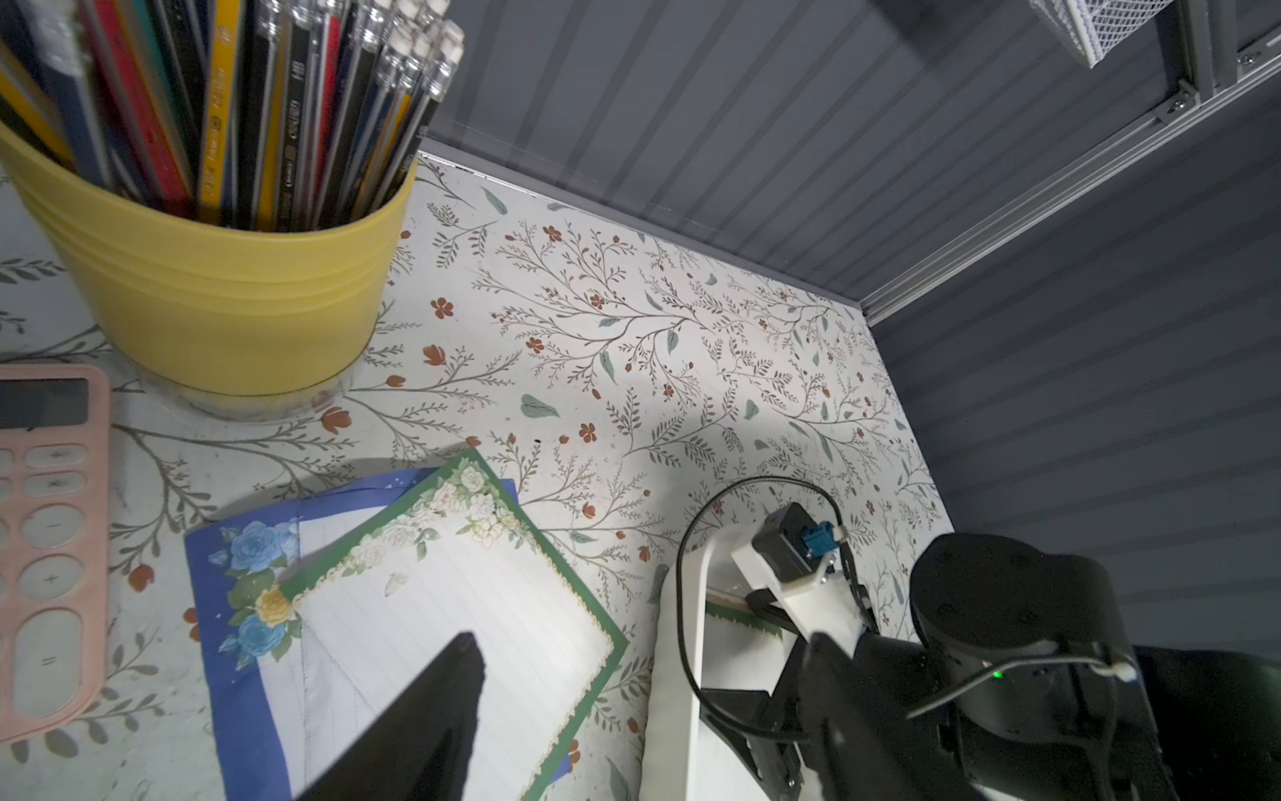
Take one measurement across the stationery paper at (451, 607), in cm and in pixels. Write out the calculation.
Physical size ≈ 16.9 cm
Opposite edges: (361, 523), (578, 724)
Size in the image = √((578 − 361)² + (724 − 523)²) = 296 px
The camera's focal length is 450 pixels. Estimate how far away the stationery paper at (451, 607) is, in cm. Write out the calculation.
Depth = focal length × physical size / size in the image = 450 × 16.9 / 296 = 25.7 cm
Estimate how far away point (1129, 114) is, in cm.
56.7
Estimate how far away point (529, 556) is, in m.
0.295
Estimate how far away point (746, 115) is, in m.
0.463
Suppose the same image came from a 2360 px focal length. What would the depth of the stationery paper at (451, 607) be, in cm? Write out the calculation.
Depth = focal length × physical size / size in the image = 2360 × 16.9 / 296 = 134.7 cm
